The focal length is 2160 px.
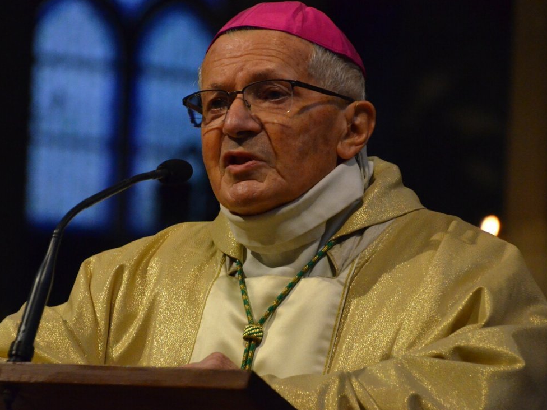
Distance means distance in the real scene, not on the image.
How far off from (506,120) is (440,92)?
1.62m

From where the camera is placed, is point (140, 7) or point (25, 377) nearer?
point (25, 377)

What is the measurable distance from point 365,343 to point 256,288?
708mm

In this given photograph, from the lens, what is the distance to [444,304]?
590 cm

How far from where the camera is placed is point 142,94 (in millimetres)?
21382

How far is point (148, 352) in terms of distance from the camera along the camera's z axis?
666 centimetres

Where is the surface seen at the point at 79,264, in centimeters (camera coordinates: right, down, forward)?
(-177, 54, 1969)

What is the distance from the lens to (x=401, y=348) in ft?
19.1

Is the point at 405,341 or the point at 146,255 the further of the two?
the point at 146,255

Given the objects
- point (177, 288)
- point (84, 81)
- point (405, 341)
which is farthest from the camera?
point (84, 81)

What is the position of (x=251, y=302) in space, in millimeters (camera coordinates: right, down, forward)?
(-66, 299, 6606)

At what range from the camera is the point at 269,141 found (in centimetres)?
649

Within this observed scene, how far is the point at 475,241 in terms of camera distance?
638 centimetres

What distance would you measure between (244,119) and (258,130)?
6cm

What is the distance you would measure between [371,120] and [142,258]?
3.02 feet

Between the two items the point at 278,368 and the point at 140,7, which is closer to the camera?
the point at 278,368

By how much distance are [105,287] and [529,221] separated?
7.07m

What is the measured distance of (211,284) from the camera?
687 cm

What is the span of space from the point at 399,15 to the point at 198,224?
12.7 metres

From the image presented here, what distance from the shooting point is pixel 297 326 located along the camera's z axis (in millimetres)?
6302

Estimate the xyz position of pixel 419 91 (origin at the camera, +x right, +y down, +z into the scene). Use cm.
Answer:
(133, -104, 1968)

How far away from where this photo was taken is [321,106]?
670 centimetres

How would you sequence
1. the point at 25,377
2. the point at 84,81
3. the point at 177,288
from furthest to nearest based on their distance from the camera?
the point at 84,81
the point at 177,288
the point at 25,377
